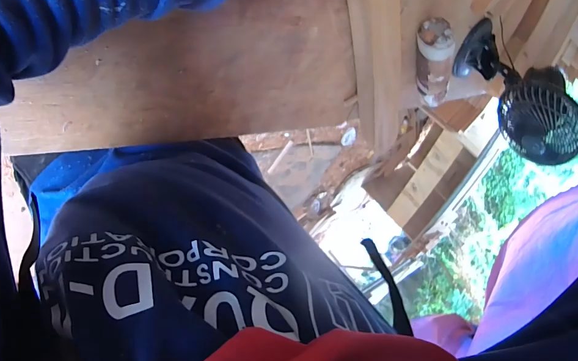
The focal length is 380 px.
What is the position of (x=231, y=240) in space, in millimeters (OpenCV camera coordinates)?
(-38, 42, 254)

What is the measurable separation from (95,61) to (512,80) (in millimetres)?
708

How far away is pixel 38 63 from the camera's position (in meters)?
0.15

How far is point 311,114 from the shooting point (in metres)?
0.51

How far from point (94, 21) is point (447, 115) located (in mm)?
2691

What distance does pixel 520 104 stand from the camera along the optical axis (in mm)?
595

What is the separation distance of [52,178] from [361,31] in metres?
0.43

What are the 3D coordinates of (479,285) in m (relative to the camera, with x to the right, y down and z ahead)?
(3.114, 1.791, 5.361)

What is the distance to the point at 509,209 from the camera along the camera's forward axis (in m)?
6.54

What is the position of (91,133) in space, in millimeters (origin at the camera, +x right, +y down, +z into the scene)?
(-195, -42, 335)

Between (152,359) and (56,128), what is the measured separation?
0.26m

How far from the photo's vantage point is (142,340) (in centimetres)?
15.8

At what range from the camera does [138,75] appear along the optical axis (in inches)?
12.51

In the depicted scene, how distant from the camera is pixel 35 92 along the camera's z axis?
26.5 centimetres

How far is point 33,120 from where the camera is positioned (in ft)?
0.94

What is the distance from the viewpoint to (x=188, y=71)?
34.8 cm
